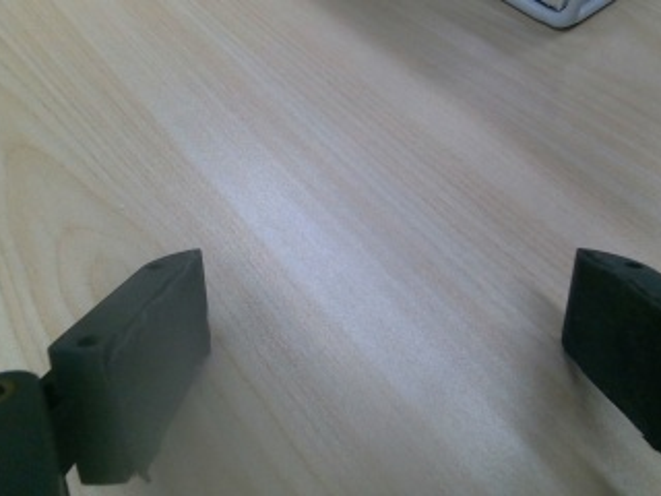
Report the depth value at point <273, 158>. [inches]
5.0 inches
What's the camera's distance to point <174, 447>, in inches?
3.6 inches
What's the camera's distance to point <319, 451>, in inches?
3.6 inches
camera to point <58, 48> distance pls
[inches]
6.0 inches
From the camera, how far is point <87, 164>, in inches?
5.1 inches
